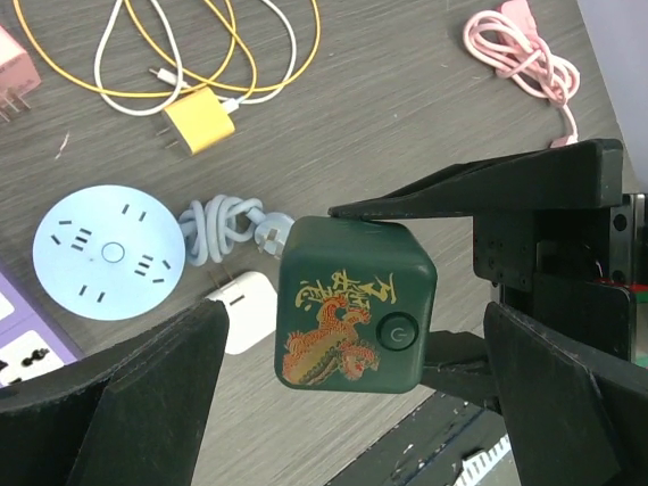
> Which way would a fan aimed from the purple power strip @ (36,347) at the yellow plug @ (198,117) push the air, left or right as seen by the camera? Answer in JSON.
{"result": "right"}
> From the camera's view, which side of the purple power strip @ (36,347) should I push, left or right, to slide it toward the yellow plug @ (198,117)? Answer in JSON.
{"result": "left"}
